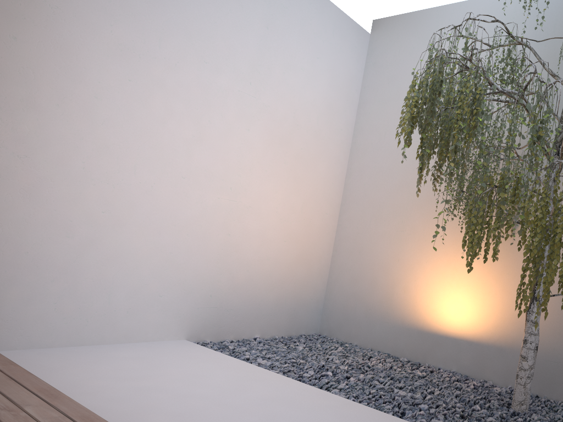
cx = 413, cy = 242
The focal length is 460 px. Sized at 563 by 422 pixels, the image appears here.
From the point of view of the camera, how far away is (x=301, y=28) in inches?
164

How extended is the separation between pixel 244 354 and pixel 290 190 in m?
1.54

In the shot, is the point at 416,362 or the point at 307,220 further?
the point at 307,220

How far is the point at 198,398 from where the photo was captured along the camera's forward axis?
7.63ft

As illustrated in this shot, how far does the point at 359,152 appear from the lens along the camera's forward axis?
190 inches

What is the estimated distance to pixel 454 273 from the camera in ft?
13.3

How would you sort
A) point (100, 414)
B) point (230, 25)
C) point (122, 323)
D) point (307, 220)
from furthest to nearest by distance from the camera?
1. point (307, 220)
2. point (230, 25)
3. point (122, 323)
4. point (100, 414)

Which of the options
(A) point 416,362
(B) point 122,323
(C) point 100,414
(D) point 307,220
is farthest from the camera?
(D) point 307,220

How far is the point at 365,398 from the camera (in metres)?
2.80

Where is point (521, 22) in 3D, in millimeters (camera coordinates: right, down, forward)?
(922, -1915, 4033)

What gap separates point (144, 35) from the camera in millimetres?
3072

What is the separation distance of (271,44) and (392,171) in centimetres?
155

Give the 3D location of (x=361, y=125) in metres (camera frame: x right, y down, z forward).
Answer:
(-0.55, -1.23, 4.86)

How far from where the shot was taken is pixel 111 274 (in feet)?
10.1

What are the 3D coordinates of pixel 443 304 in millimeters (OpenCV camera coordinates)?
(291, 546, 4078)

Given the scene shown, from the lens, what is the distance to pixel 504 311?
377 centimetres

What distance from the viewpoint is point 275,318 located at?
4.29m

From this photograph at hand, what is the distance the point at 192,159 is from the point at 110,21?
3.20 feet

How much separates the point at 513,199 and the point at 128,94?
259cm

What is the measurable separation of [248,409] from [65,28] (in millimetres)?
2464

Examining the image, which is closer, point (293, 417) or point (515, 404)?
point (293, 417)

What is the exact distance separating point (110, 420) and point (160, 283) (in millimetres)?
1602

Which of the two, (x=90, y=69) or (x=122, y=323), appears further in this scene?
(x=122, y=323)
